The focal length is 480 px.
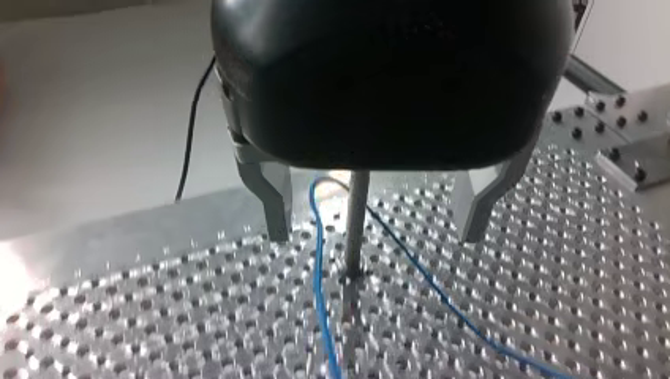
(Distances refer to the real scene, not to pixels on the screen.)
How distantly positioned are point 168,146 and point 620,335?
1400mm

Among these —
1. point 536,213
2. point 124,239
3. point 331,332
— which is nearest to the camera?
point 331,332

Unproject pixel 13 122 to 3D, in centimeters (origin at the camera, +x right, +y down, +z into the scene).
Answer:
(-104.9, -26.4, 154.3)

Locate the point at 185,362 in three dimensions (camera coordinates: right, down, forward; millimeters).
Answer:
(-95, 97, 296)

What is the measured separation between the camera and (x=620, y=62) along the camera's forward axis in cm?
177.3

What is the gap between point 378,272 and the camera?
349 millimetres

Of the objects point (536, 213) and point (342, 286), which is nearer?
point (342, 286)

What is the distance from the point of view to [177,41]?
1.948 meters

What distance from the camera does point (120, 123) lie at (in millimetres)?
1562

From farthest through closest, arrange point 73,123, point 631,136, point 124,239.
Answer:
point 73,123 > point 631,136 > point 124,239

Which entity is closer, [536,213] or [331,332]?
[331,332]

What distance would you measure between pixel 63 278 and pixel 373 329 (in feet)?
0.711

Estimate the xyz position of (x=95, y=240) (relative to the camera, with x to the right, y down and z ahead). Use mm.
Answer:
(-183, 27, 360)

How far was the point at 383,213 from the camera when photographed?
0.392 meters

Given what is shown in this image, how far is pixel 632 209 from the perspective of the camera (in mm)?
411

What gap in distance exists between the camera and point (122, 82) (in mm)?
1726

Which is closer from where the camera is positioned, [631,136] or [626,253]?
[626,253]

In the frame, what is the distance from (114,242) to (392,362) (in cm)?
22.1

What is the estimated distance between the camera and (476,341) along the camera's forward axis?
1.029 ft

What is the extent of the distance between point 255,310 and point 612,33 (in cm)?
193.1

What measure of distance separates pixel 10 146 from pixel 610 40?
208.2cm

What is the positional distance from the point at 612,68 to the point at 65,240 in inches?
77.90

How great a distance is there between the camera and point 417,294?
33.7 cm
